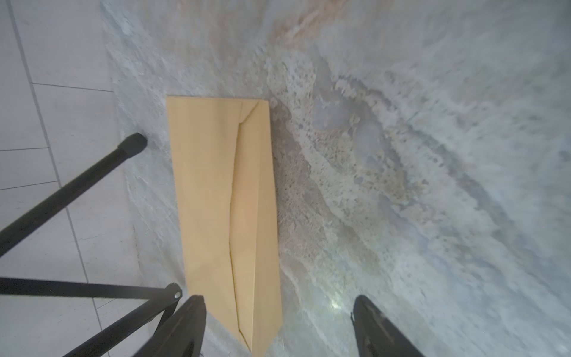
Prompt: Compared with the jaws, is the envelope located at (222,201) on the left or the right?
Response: Left, that's it.

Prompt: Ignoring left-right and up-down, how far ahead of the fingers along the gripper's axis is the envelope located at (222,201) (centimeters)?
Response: Something like 8.3 centimeters.

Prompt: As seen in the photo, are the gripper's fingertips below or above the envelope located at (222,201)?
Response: The gripper's fingertips appear below the envelope located at (222,201) in the photo.

